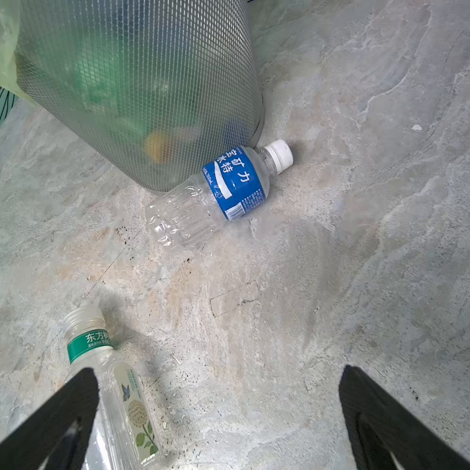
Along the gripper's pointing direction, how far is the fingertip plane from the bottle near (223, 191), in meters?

0.184 meters

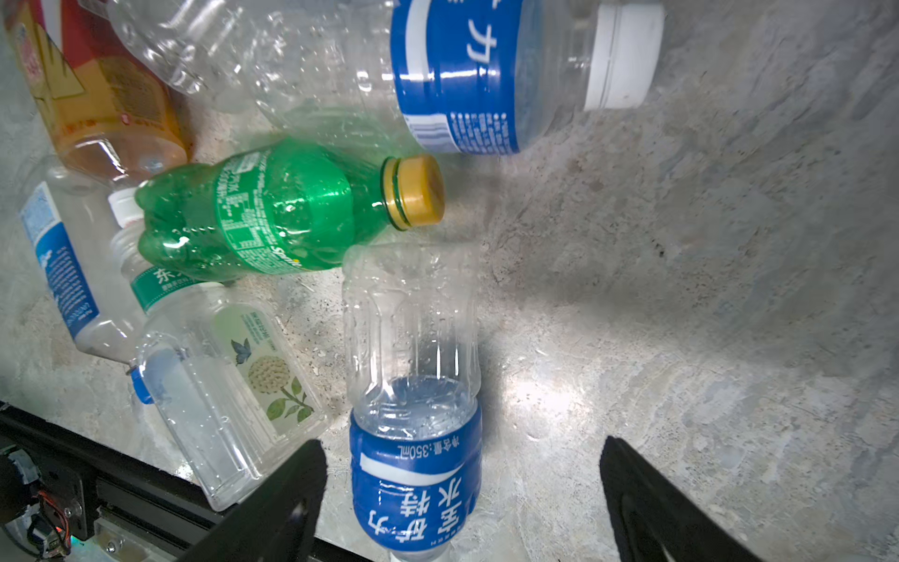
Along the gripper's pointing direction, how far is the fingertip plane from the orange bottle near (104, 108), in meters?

0.141 meters

